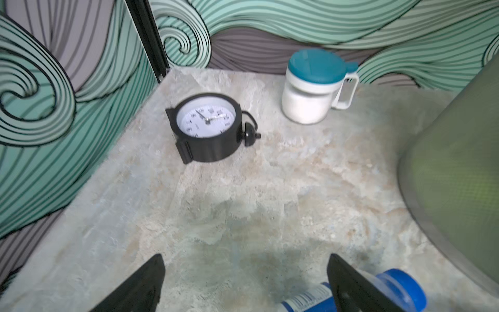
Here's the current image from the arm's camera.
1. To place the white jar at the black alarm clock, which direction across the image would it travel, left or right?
Left
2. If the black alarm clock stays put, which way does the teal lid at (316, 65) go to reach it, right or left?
Left
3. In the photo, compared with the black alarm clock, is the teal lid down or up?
Up
